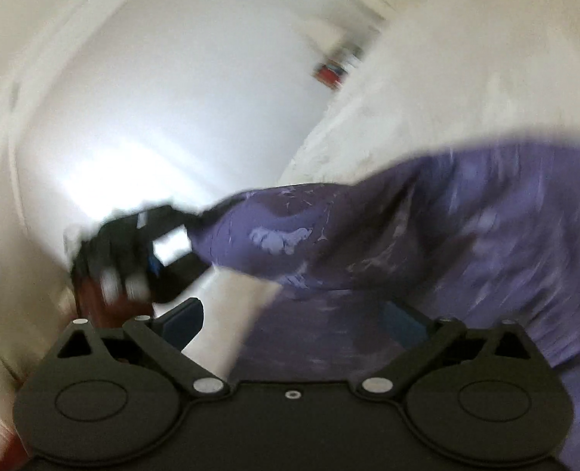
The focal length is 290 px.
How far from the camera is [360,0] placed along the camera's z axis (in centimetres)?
95.1

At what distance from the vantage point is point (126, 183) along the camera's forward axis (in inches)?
53.18

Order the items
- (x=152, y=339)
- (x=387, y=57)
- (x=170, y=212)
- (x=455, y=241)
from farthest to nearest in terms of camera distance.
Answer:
(x=387, y=57) > (x=170, y=212) > (x=455, y=241) > (x=152, y=339)

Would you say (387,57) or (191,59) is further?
(191,59)

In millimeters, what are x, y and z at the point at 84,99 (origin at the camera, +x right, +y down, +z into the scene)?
(-1168, -775, 1175)

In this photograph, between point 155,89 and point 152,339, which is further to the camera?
point 155,89

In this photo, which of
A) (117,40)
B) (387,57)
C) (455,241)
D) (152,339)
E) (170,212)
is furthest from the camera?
(117,40)

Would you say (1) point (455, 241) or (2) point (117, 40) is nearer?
(1) point (455, 241)

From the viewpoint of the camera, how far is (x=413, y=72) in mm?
438

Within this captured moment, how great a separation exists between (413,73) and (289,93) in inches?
43.88

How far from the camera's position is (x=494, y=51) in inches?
9.66

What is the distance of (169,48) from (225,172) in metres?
0.802

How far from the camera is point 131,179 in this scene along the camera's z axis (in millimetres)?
1350

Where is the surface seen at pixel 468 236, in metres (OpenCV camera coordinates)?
(0.125, 0.000, 0.173)

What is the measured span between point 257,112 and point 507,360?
152.9 cm

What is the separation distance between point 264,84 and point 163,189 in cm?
77.4

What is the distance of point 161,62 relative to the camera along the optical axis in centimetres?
123.0

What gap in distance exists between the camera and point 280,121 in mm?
1439

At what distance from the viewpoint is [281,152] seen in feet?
4.823

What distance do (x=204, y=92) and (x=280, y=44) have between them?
1.656 feet

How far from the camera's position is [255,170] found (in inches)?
57.50

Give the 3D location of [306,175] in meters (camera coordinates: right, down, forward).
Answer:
(0.036, -0.130, 0.605)

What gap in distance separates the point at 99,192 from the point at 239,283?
1288mm
